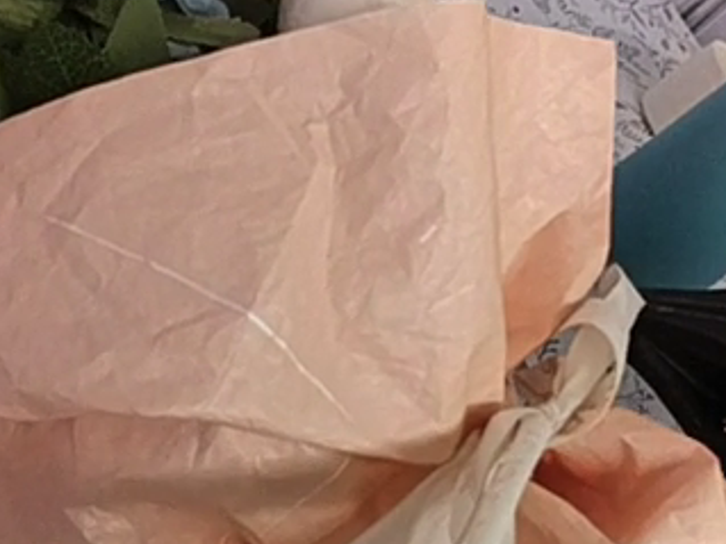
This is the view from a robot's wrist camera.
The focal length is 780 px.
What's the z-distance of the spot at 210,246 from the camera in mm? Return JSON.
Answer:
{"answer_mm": 140}
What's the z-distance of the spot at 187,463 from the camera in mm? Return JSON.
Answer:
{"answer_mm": 137}
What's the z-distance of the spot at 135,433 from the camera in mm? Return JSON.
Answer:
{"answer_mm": 136}
